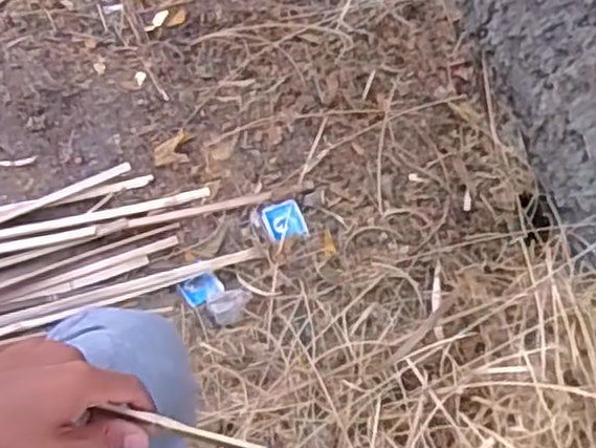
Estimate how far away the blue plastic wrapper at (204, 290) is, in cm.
110.4
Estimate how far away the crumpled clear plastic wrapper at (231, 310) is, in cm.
108.9
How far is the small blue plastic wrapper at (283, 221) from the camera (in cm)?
113.6
